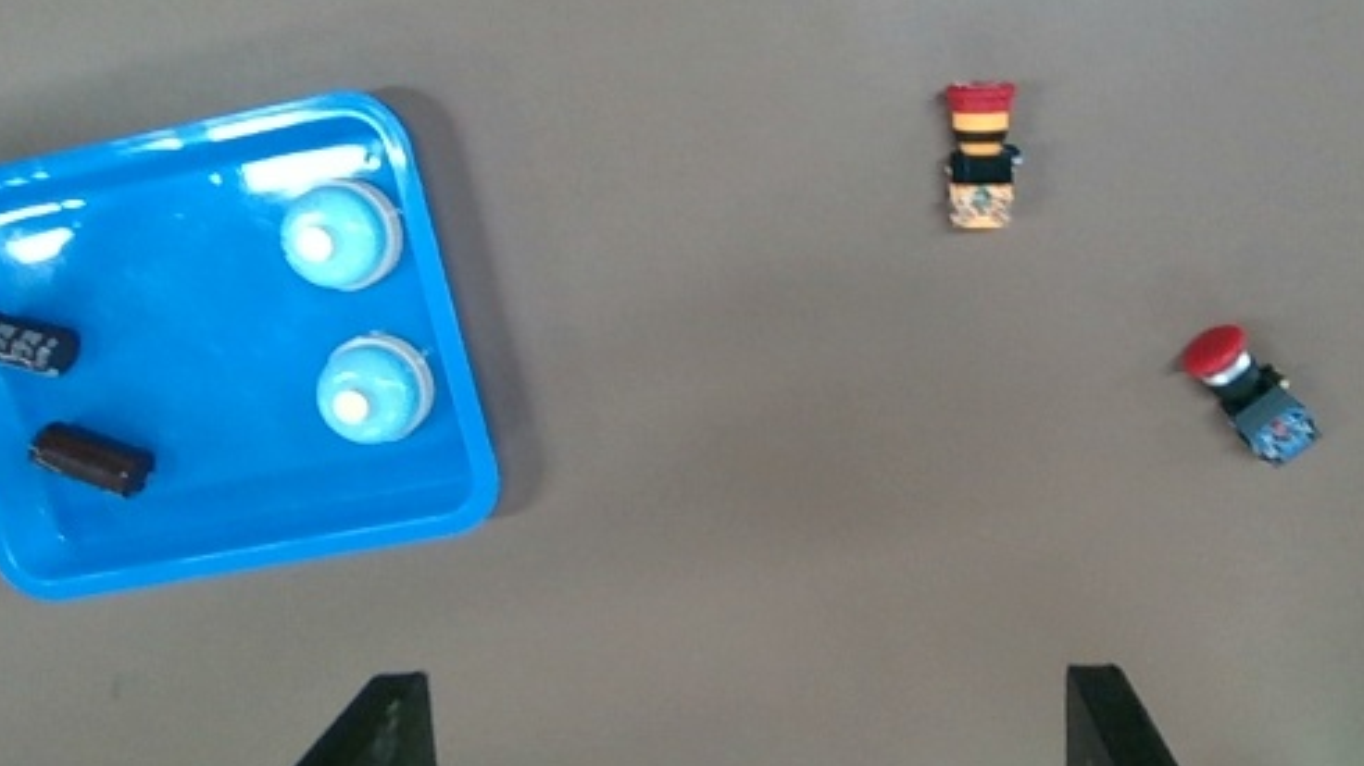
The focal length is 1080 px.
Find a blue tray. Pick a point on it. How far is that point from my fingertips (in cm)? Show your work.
Where the fingertips would meet: at (749, 689), depth ~ 16.4 cm
Blue tray: at (137, 240), depth ~ 63.9 cm
Forward = object depth - fingertip depth = 63.9 - 16.4 = 47.5 cm
Right of the fingertips ~ -39.9 cm
Down from the fingertips ~ -9.5 cm
Distance = sqrt(forward**2 + right**2 + down**2) = sqrt(47.5**2 + (-39.9)**2 + (-9.5)**2) = 62.8 cm
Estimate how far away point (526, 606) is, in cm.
67.3
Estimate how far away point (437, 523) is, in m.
0.631
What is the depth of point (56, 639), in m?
0.700
